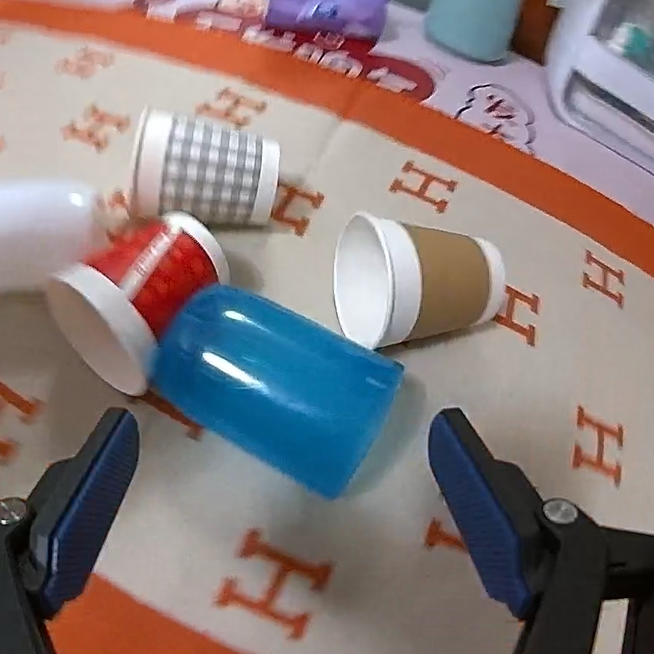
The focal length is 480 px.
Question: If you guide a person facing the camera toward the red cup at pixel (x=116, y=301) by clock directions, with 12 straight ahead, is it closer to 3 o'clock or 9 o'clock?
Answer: 3 o'clock

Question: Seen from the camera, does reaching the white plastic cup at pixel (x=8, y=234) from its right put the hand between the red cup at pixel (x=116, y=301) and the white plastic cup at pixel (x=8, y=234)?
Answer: yes

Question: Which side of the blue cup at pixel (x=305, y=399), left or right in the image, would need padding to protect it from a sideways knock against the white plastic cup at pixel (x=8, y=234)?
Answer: left

